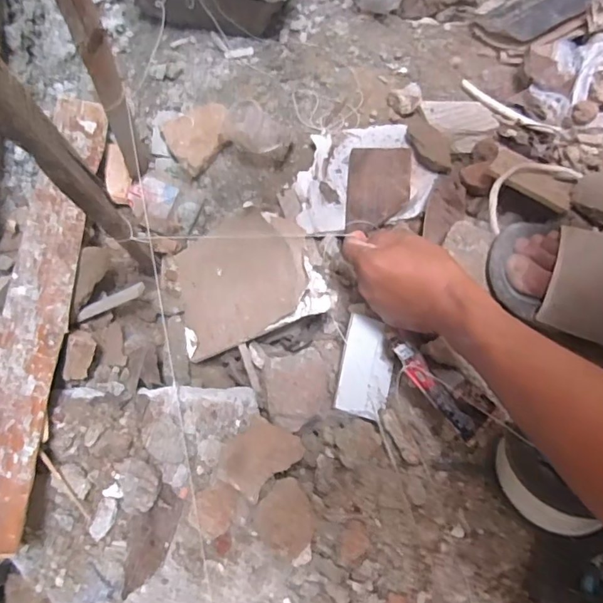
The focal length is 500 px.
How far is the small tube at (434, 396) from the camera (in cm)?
41.7
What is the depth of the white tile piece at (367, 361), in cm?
46.0
